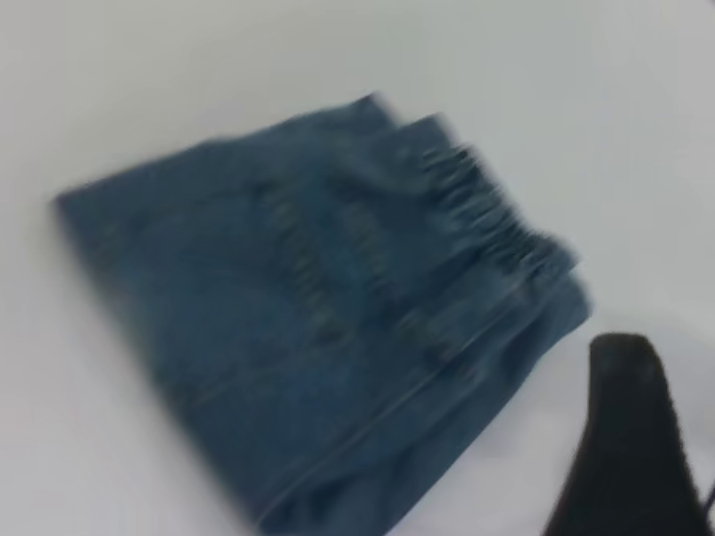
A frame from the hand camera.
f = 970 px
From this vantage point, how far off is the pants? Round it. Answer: 60 cm
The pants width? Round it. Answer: 26 cm
